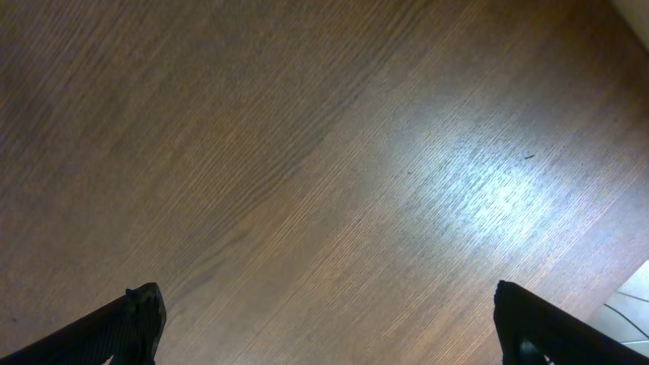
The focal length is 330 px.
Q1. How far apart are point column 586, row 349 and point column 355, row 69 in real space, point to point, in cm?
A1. 25.7 centimeters

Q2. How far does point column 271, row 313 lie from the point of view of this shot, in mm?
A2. 324 millimeters

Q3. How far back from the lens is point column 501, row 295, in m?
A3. 0.089 meters

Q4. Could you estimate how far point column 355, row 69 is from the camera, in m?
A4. 0.282 meters

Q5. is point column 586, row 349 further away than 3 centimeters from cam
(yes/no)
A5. Yes

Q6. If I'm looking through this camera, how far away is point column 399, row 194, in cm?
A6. 31.3 centimeters

